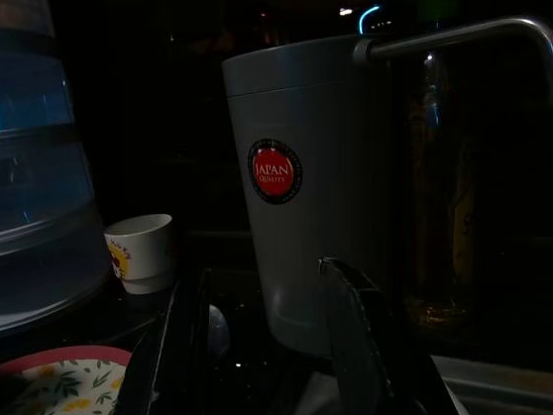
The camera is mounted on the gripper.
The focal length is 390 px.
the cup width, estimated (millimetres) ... 74
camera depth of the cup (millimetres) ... 451
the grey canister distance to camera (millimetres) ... 265
